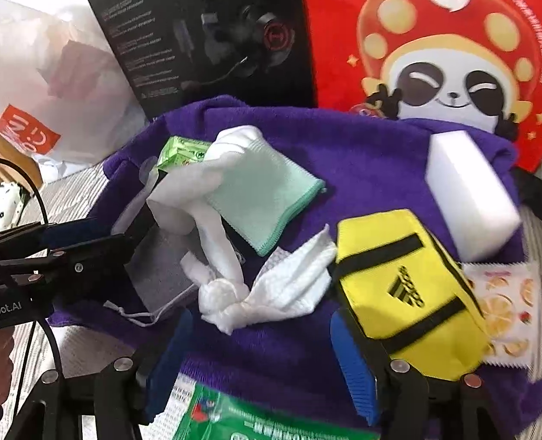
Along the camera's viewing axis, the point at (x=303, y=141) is 22.6 centimetres out.
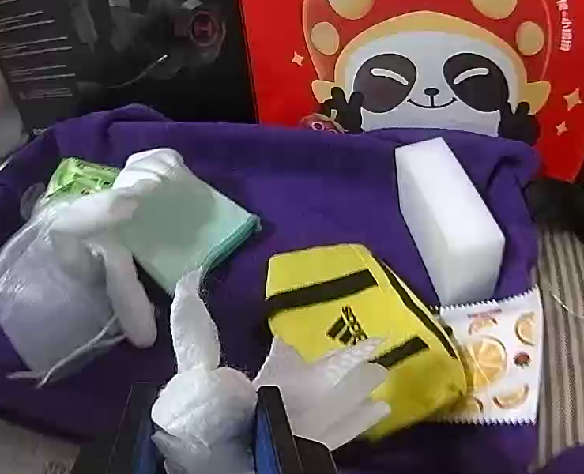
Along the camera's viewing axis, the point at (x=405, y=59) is 26.6 centimetres out.
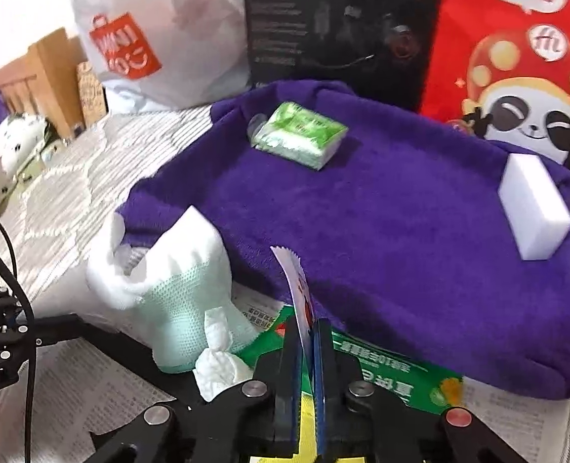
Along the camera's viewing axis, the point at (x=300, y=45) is 29.9 centimetres out.
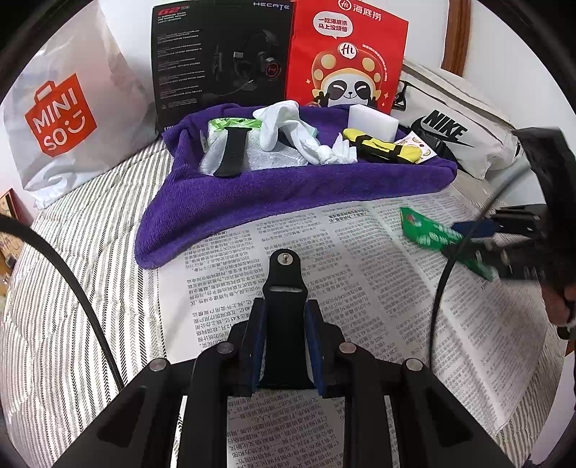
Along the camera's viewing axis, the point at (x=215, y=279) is 13.7 centimetres out.
